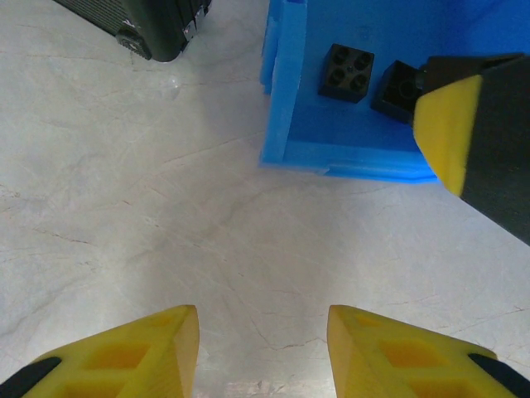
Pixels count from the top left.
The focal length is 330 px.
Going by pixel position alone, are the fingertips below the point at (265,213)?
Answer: yes
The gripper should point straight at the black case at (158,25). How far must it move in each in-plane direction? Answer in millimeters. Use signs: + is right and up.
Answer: -57, 81
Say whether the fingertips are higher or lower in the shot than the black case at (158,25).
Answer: lower
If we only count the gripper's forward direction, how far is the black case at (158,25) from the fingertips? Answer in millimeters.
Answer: 137
